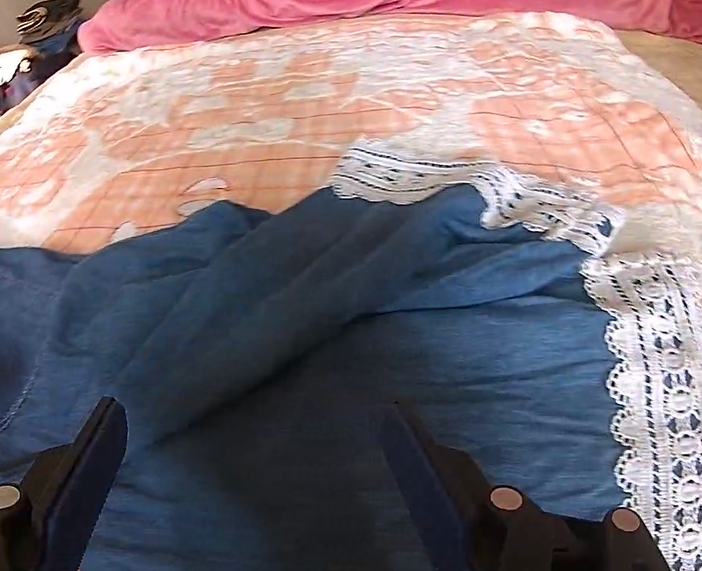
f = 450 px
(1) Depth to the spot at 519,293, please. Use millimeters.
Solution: 208
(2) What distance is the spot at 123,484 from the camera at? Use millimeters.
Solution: 161
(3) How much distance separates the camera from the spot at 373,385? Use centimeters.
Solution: 18.7
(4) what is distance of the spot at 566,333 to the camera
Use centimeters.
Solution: 18.7
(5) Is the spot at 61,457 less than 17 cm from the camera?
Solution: yes
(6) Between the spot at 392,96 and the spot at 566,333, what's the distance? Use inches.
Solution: 11.9
